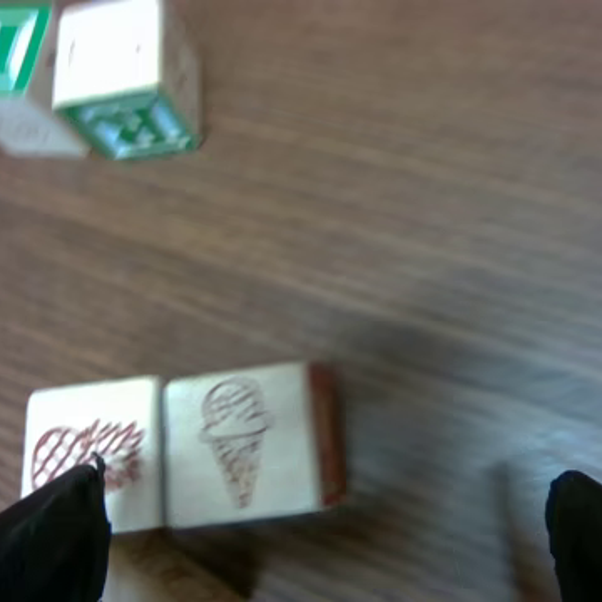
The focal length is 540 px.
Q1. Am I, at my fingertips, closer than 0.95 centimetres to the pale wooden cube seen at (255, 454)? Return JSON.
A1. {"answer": false}

